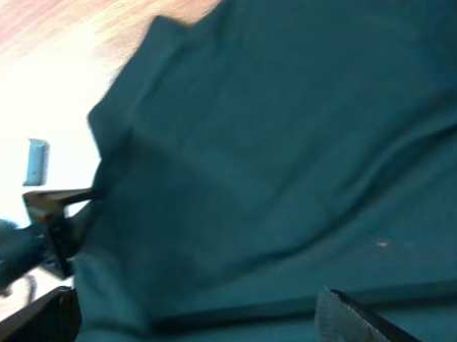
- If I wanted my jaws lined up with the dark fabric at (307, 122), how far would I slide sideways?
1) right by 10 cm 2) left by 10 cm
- 1)
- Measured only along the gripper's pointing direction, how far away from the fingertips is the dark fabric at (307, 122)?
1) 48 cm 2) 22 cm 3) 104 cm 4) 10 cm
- 2)
